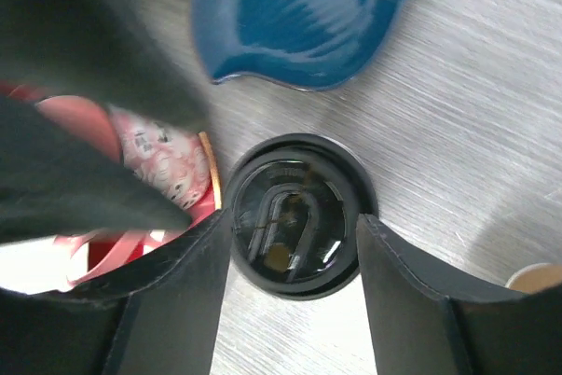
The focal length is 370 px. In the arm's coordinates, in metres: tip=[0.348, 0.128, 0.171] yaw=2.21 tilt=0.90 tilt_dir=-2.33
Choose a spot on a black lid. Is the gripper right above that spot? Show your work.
Black lid: at (299, 191)
Where the gripper would land: (308, 214)
Offset right in the picture ≈ -0.004 m
Offset up in the picture ≈ 0.011 m
Picture right, in the arm's axes = (cos(yaw), sin(yaw)) = (cos(2.21), sin(2.21)) = (-0.597, 0.803)
Picture up, in the arm's axes = (-sin(yaw), cos(yaw)) = (-0.803, -0.597)
Move = offset right × picture right + offset up × picture up = -0.004 × (-0.597, 0.803) + 0.011 × (-0.803, -0.597) = (-0.006, -0.010) m
Goal = tip + move = (0.348, 0.128) + (-0.006, -0.010) = (0.342, 0.118) m
Distance to move = √((-0.006)² + (-0.010)²) = 0.012 m
Lined up (within 0.02 m)? 0.012 < 0.02, so yes
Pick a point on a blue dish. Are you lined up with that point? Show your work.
Blue dish: at (299, 21)
Where the gripper would land: (308, 214)
Offset right in the picture ≈ -0.028 m
Offset up in the picture ≈ 0.144 m
Picture right, in the arm's axes = (cos(yaw), sin(yaw)) = (cos(2.21), sin(2.21)) = (-0.597, 0.803)
Picture up, in the arm's axes = (-sin(yaw), cos(yaw)) = (-0.803, -0.597)
Move = offset right × picture right + offset up × picture up = -0.028 × (-0.597, 0.803) + 0.144 × (-0.803, -0.597) = (-0.099, -0.108) m
Goal = tip + move = (0.348, 0.128) + (-0.099, -0.108) = (0.249, 0.020) m
Distance to move = √((-0.099)² + (-0.108)²) = 0.147 m
Lined up (within 0.02 m)? 0.147 ≥ 0.02, so no
